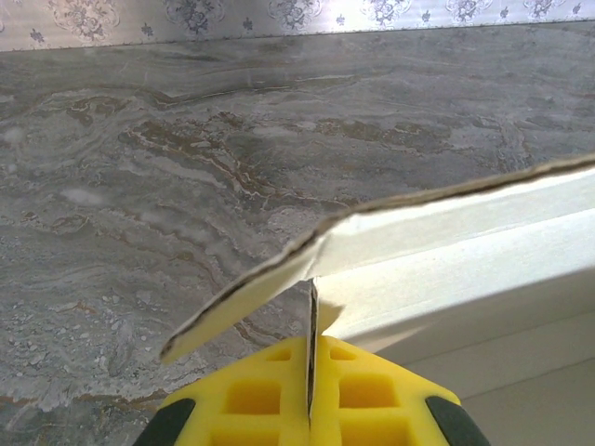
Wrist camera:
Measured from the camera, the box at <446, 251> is 86 millimeters away.
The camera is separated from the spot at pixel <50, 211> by 250 millimeters.
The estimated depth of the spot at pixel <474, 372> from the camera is 181 millimeters.
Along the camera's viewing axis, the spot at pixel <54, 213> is 248 millimeters out.
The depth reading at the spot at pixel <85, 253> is 228 millimeters.
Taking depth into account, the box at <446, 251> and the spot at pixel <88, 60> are 448 millimeters apart.
